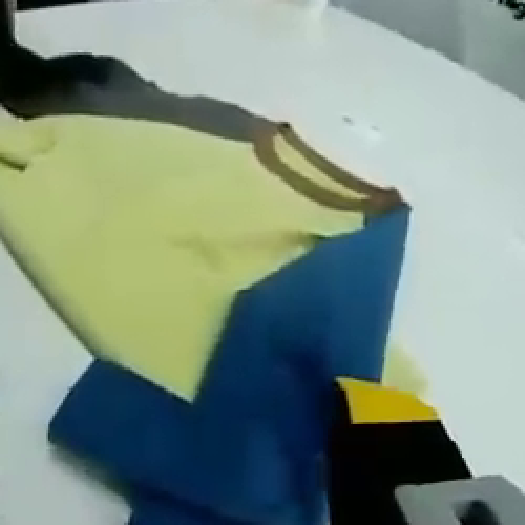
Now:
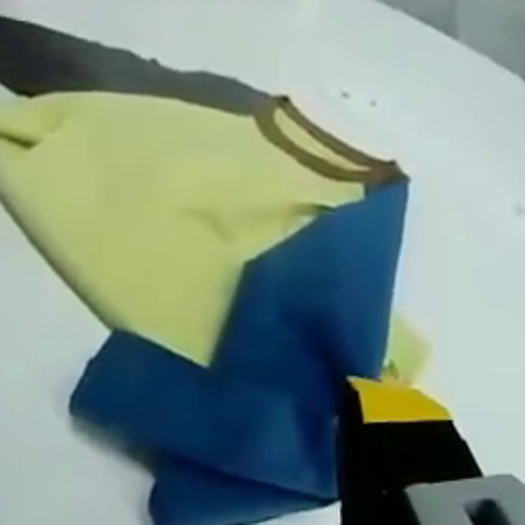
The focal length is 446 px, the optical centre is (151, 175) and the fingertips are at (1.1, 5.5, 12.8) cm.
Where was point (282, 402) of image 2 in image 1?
[267, 436]
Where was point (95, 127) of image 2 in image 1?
[89, 151]
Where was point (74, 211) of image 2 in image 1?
[63, 235]
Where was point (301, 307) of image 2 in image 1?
[292, 339]
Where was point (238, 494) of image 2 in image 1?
out of view
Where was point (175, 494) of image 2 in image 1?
out of view
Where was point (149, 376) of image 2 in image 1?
[131, 407]
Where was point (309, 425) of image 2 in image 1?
[294, 461]
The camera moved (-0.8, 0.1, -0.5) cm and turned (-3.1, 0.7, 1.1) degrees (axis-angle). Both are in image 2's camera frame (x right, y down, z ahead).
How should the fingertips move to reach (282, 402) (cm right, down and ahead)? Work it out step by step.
Same point in image 1: (267, 436)
Lens distortion: large, but it mostly cancels out here
Without the rotation = (267, 436) rotated by (3.1, -0.7, -1.1) degrees = (263, 402)
Parallax in x = 263 - 282 = -19 px
Pixels from centre = 263 - 151 = 112 px
Depth = (focal length · move right - pixels from centre · move ahead) / parallax = (446 · (-0.8) - 112 · (-0.5)) / (-19) = (-356.8 - (-56)) / (-19) = -300.8 / (-19) = 15.8 cm
Right of the camera ≈ 5.3 cm
Down from the camera ≈ 9.2 cm
From the fingertips = (right, down, depth) - fingertips = (5.3, 9.2, 15.8) - (1.1, 5.5, 12.8) = (4.2, 3.7, 3.0) cm
Between the fingers? no
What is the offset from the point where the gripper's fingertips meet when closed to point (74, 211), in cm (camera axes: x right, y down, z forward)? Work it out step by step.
Same point in image 1: (63, 235)
Lens distortion: too large to triangulate
Depth by eye ≈ 26.3 cm
Right of the camera = (x - centre x) · depth / focal length = (74 - 151) · 26.3 / 446 = -4.5 cm
Down from the camera = (y - centre y) · depth / focal length = (211 - 175) · 26.3 / 446 = 2.1 cm
From the fingertips = (right, down, depth) - fingertips = (-4.5, 2.1, 26.3) - (1.1, 5.5, 12.8) = (-5.6, -3.4, 13.5) cm
Between the fingers? no
